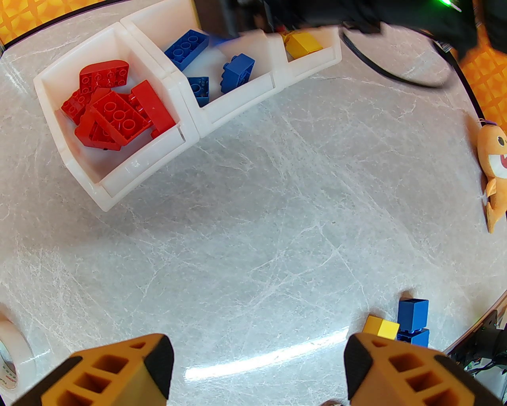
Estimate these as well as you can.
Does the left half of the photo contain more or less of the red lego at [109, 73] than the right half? more
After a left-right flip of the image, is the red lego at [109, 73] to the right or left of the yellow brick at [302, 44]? right
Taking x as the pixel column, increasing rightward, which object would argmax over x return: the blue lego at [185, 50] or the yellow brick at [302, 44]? the yellow brick
